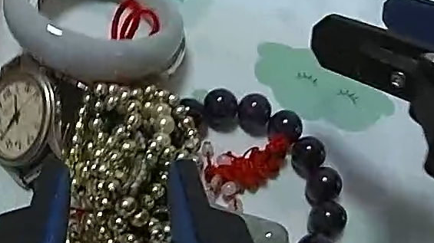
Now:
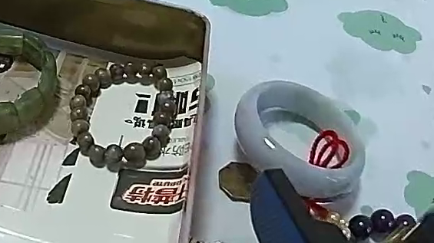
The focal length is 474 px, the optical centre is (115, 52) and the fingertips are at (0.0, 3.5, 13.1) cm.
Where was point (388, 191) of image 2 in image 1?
[230, 68]
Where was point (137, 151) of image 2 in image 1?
out of view
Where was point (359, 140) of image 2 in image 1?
[175, 8]
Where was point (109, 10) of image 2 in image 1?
out of view
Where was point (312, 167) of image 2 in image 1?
[107, 44]
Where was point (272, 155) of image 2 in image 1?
[47, 37]
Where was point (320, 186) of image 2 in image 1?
[107, 63]
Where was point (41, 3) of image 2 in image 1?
out of view
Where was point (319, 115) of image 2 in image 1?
out of view
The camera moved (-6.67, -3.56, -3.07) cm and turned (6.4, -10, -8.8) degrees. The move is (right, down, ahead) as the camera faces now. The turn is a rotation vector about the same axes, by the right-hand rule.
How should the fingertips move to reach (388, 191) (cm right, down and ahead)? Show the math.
In image 1: (230, 68)
Lens distortion: too large to triangulate
Estimated depth ≈ 21.6 cm
Right of the camera ≈ 14.7 cm
Down from the camera ≈ 7.5 cm
From the fingertips = (right, down, depth) − fingertips = (14.7, 7.5, 21.6) − (0.0, 3.5, 13.1) = (14.7, 4.0, 8.5) cm
Would closing now pinch that exact spot? no
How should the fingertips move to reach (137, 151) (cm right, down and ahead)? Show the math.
In image 1: out of view, so can't triangulate
Estimated depth ≈ 21.7 cm
Right of the camera = (x − centre x) × depth / focal length = (137 − 115) × 21.7 / 474 = 1.0 cm
Down from the camera = (y − centre y) × depth / focal length = (151 − 52) × 21.7 / 474 = 4.5 cm
From the fingertips = (right, down, depth) − fingertips = (1.0, 4.5, 21.7) − (0.0, 3.5, 13.1) = (1.0, 1.0, 8.6) cm
Would closing now pinch that exact spot? no
